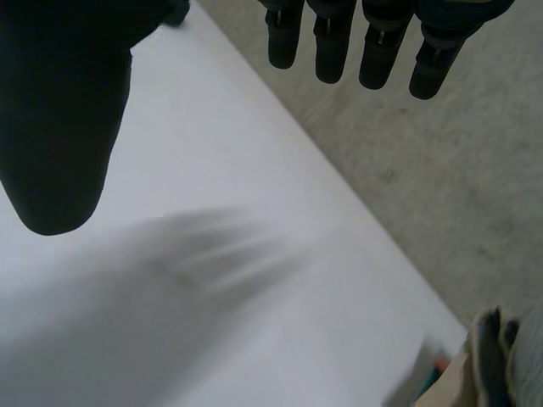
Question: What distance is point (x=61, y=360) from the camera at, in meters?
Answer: 0.147 meters or so.

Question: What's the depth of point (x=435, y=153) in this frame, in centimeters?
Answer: Depth: 59.0 centimeters.

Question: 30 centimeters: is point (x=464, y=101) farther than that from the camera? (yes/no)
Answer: Yes.

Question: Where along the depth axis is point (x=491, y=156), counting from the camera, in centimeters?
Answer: Looks like 54.7 centimeters.

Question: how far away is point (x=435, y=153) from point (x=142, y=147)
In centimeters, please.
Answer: Approximately 50.7 centimeters.

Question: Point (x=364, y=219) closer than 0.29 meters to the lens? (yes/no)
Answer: No.

